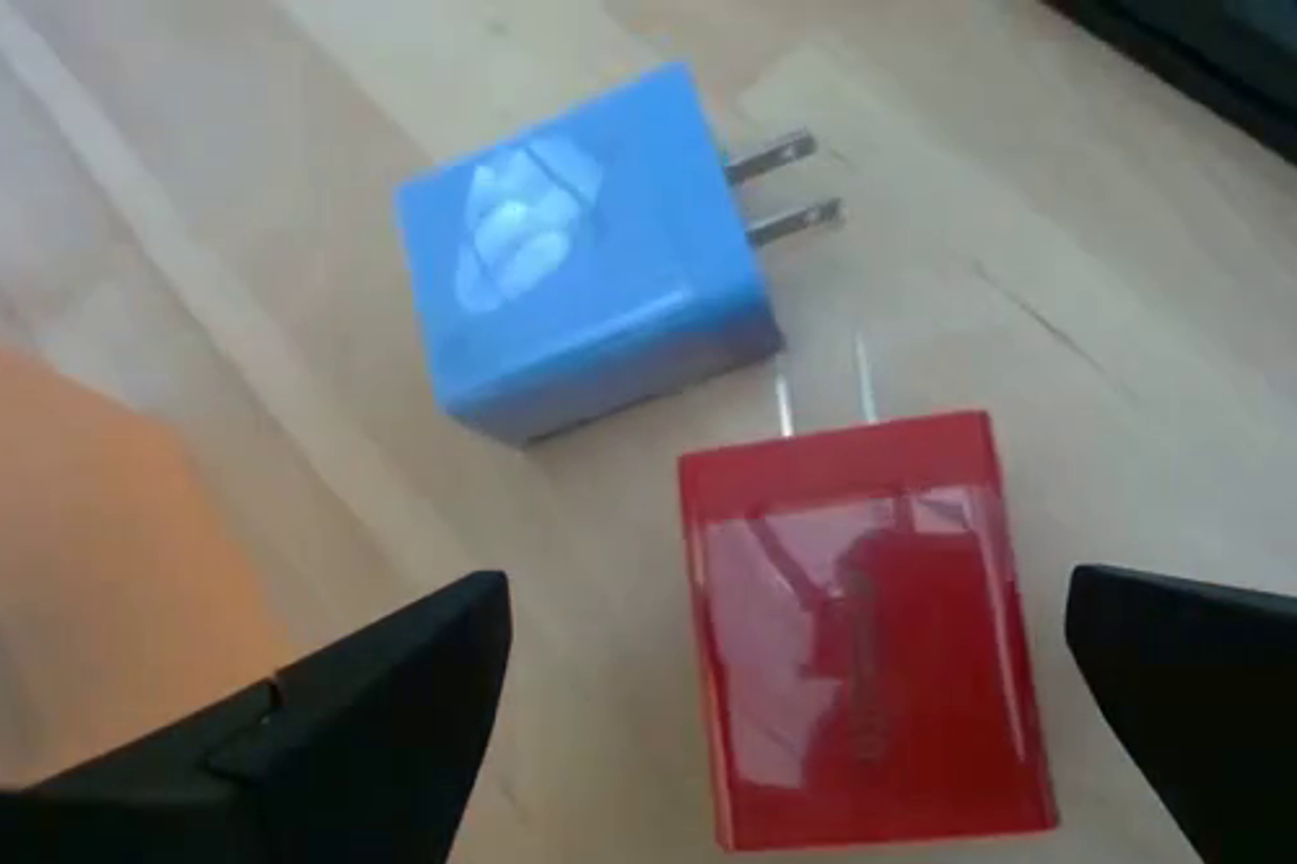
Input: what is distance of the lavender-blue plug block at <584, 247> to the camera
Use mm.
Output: 134 millimetres.
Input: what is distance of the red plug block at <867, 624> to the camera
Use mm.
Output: 113 millimetres.
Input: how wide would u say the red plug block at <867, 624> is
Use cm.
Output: 4.4 centimetres.
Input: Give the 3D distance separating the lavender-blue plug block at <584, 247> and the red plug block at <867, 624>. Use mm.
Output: 72 millimetres.
